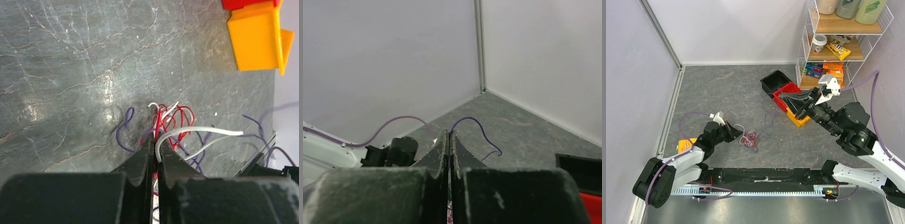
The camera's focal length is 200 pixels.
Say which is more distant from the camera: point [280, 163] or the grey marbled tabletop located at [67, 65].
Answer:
I think point [280, 163].
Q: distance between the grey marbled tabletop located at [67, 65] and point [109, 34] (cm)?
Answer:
Roughly 4.7 centimeters.
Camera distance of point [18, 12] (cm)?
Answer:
The depth is 12.2 centimeters.
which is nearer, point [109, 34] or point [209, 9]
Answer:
Going with point [109, 34].
